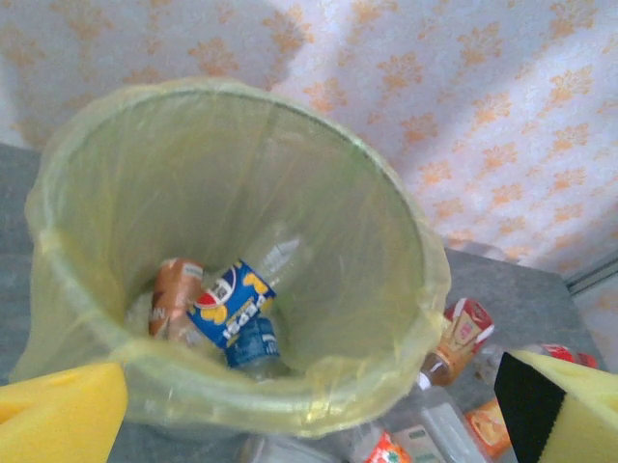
closer one? the brown-labelled bottle located at (x=174, y=294) / the blue-labelled bottle located at (x=230, y=304)
Answer: The blue-labelled bottle.
How wide is the bin, so I know how far to open the claw?
Answer: 251 millimetres.
The bin — depth?
Answer: 316 millimetres.
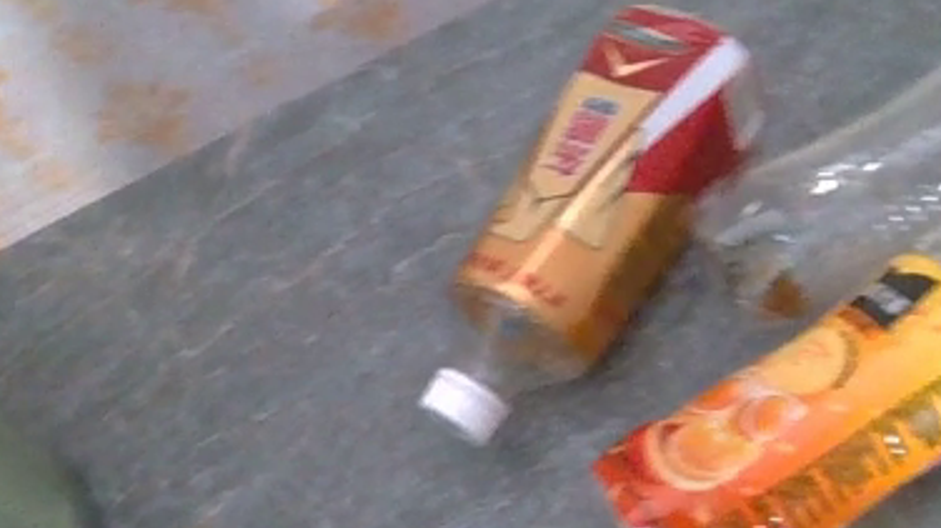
closer one? the orange-labelled bottle located at (x=814, y=444) / the gold-and-red-labelled bottle located at (x=601, y=193)
Answer: The orange-labelled bottle.
How wide is the gold-and-red-labelled bottle located at (x=601, y=193), so I know how far to open the claw?
Answer: 68 millimetres.
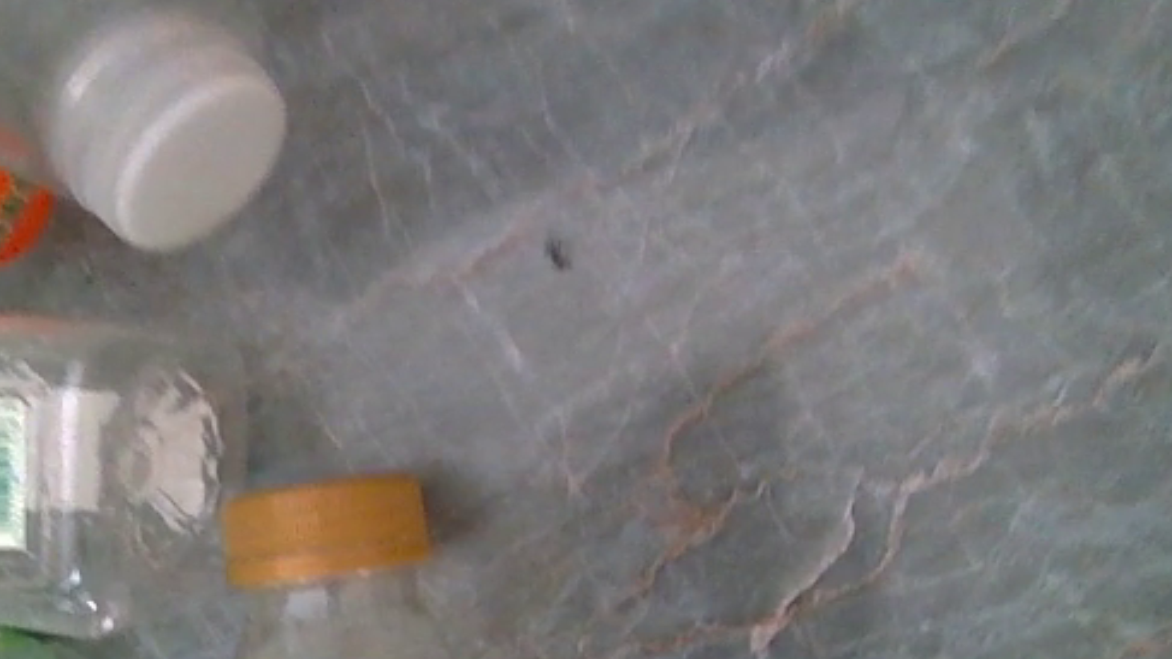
How wide is the tan cap, so I know how far to open the claw?
Answer: 17 millimetres.
